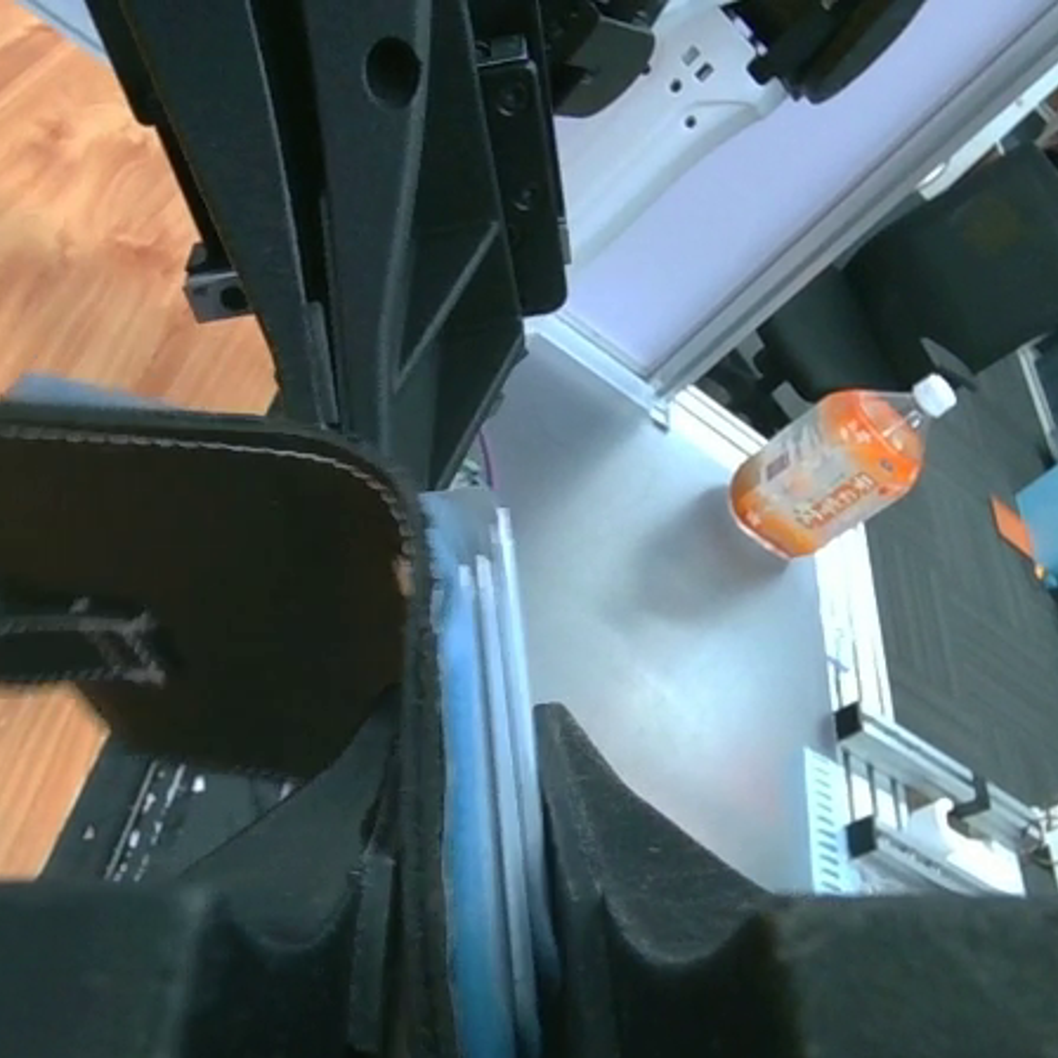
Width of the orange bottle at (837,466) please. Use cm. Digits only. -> 10.5
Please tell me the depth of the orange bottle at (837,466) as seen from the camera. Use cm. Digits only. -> 85.3
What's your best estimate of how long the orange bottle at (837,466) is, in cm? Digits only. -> 20.3
